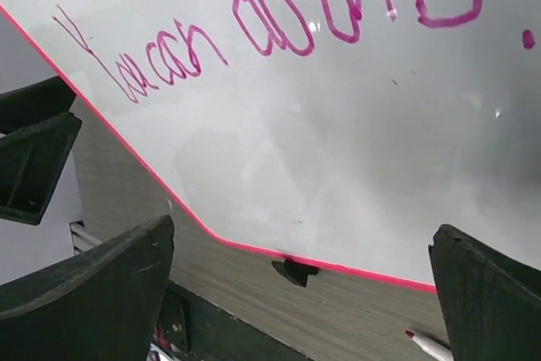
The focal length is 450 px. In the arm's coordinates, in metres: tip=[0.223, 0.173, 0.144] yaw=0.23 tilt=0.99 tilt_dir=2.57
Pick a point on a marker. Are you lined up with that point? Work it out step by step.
Marker: at (434, 349)
Going straight down, the gripper lands at: (406, 198)
Error right in the picture ≈ -0.016 m (measured parallel to the ground, though from here the point appears right of the landing spot)
Error up in the picture ≈ -0.111 m
Picture right, in the arm's axes = (cos(yaw), sin(yaw)) = (cos(0.23), sin(0.23)) = (0.974, 0.228)
Picture up, in the arm's axes = (-sin(yaw), cos(yaw)) = (-0.228, 0.974)
Move = error right · picture right + error up · picture up = -0.016 · (0.974, 0.228) + (-0.111) · (-0.228, 0.974) = (0.010, -0.112) m
Goal = tip + move = (0.223, 0.173) + (0.010, -0.112) = (0.233, 0.061) m
Distance to move = √(0.010² + (-0.112)²) = 0.112 m
Lined up (within 0.02 m)? 0.112 ≥ 0.02, so no
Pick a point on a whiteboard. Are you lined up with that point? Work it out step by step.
Whiteboard: at (345, 80)
Going straight down, the gripper lands at: (406, 198)
Error right in the picture ≈ -0.005 m
Error up in the picture ≈ 0.048 m
Picture right, in the arm's axes = (cos(yaw), sin(yaw)) = (cos(0.23), sin(0.23)) = (0.974, 0.228)
Picture up, in the arm's axes = (-sin(yaw), cos(yaw)) = (-0.228, 0.974)
Move = error right · picture right + error up · picture up = -0.005 · (0.974, 0.228) + 0.048 · (-0.228, 0.974) = (-0.016, 0.046) m
Goal = tip + move = (0.223, 0.173) + (-0.016, 0.046) = (0.207, 0.219) m
Distance to move = √((-0.016)² + 0.046²) = 0.049 m
Lined up (within 0.02 m)? 0.049 ≥ 0.02, so no
